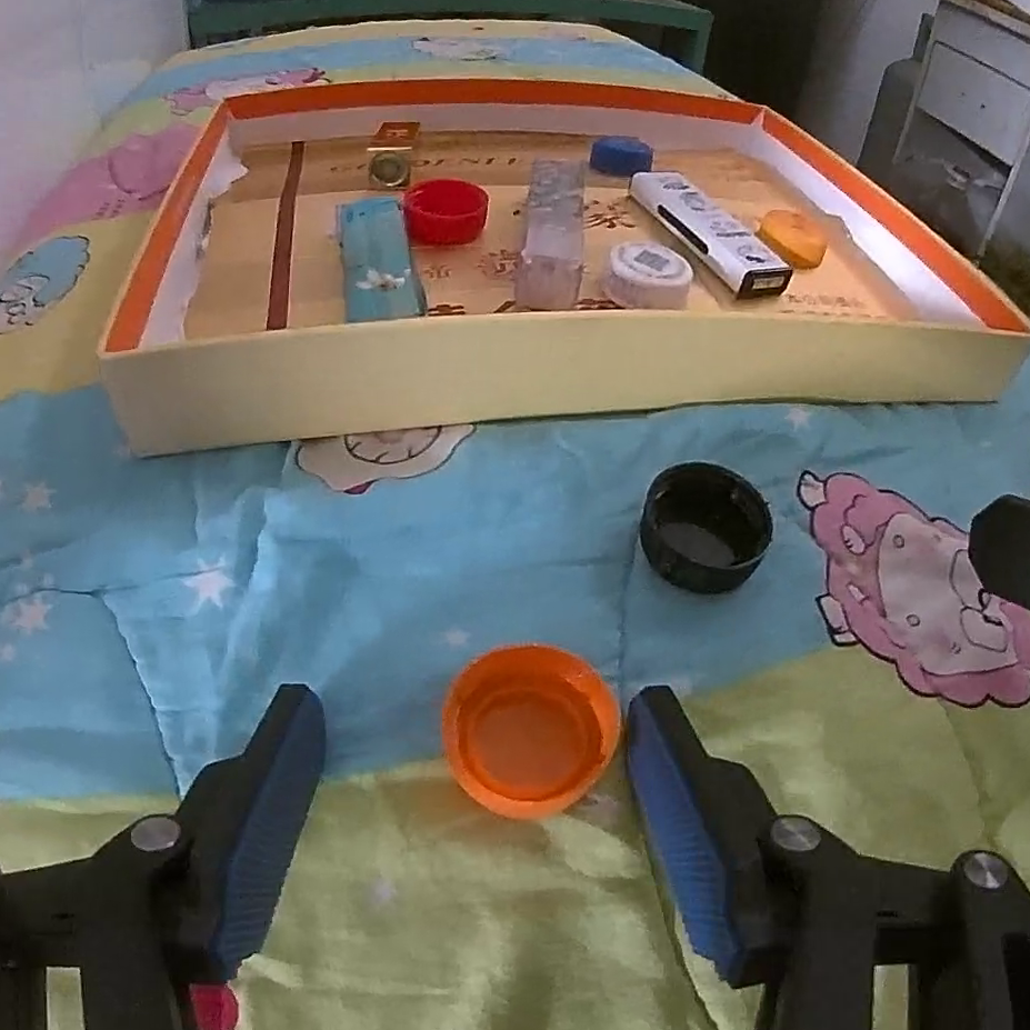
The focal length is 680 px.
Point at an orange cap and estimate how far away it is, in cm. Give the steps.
Pixel: (529, 729)
Edges: (465, 666), (589, 790)
Span in pixels = sqrt((589 - 465)**2 + (790 - 666)**2) = 175 px
Physical span ~ 3.1 cm
Depth = focal length * physical span / span in pixels = 680 * 3.1 / 175 = 12.0 cm
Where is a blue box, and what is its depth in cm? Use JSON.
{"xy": [379, 271], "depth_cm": 19.4}
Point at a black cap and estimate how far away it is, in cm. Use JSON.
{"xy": [707, 527], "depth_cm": 15.3}
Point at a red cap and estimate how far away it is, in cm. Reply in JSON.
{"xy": [446, 210], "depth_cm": 23.4}
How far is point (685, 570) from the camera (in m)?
0.141
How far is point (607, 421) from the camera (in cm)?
17.2
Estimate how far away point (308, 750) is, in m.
0.109
